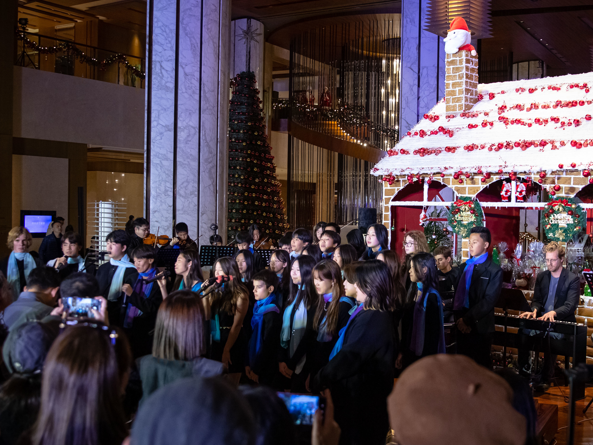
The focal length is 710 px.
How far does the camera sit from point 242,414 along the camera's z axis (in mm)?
1386

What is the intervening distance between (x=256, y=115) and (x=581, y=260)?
7.01m

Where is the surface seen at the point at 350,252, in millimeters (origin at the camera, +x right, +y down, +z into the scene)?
(473, 260, 6168)

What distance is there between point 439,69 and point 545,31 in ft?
14.0

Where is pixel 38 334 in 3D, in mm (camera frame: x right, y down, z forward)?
(-1008, 443, 2905)

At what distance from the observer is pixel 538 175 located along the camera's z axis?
9513 mm

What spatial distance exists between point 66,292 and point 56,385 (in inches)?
78.5

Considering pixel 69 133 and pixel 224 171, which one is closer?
pixel 224 171

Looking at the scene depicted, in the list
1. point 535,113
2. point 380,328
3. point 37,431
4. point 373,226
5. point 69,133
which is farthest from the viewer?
point 69,133

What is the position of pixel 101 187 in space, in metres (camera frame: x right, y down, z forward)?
(-5.96, -1.06, 22.64)

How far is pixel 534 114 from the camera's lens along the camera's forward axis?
10.6 m

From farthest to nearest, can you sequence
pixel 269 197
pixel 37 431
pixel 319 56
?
pixel 319 56 > pixel 269 197 > pixel 37 431

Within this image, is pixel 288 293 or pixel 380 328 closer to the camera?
pixel 380 328

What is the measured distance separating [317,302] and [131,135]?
14101mm

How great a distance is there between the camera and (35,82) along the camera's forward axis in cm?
1641

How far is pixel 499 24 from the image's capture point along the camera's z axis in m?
18.2

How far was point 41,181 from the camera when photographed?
671 inches

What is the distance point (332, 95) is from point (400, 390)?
20.5 meters

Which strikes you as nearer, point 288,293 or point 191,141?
point 288,293

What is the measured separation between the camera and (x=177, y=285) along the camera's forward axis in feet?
21.2

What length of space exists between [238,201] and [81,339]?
10.8m

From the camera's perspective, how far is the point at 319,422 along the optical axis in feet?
7.06

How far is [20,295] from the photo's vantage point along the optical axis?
4510 millimetres
